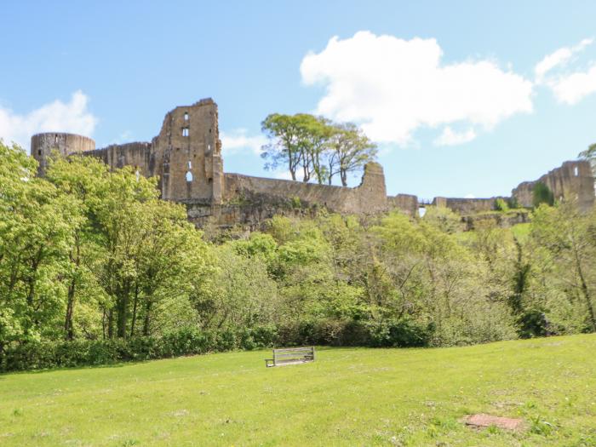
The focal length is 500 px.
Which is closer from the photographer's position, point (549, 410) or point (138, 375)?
point (549, 410)

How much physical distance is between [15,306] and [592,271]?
30274 mm

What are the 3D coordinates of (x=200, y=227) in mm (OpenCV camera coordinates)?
(-9688, 423, 49219)

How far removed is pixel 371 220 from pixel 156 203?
29.1 metres

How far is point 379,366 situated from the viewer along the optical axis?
1711cm

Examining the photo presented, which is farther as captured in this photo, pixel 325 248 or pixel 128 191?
pixel 325 248

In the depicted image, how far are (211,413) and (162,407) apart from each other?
5.19 feet

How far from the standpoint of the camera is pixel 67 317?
2417cm

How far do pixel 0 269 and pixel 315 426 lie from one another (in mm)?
16489

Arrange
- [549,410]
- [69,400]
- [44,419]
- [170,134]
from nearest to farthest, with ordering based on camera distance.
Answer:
[549,410] → [44,419] → [69,400] → [170,134]

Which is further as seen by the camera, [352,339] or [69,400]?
[352,339]

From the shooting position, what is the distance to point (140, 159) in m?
56.6

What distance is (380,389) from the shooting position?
12.5 m

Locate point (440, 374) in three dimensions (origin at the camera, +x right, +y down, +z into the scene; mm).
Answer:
(4090, 4322, 14203)

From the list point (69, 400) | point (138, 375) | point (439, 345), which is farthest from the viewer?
point (439, 345)

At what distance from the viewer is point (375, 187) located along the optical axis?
64188mm

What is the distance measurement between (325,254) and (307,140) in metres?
29.4

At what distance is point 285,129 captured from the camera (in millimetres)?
60469

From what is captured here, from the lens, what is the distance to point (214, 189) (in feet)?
178

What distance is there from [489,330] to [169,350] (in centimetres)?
1599

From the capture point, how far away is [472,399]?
10.5 m

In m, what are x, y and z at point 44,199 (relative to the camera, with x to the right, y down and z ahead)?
(-11.16, -1.05, 21.83)

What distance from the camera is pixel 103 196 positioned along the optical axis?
83.1ft
